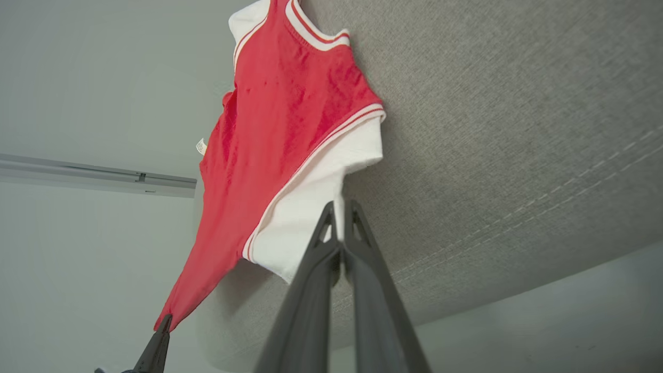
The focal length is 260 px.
Please determine whether the spot at (104, 290) is closer to the camera than the spot at (586, 65).
=> no
So how far away from us is the spot at (428, 110) in this picture, in metres? Tell me briefly.
=> Looks like 0.160 metres.
Estimate the camera's range to the spot at (486, 277). (in metres) Tell me briefly.
=> I'd estimate 0.154 metres.
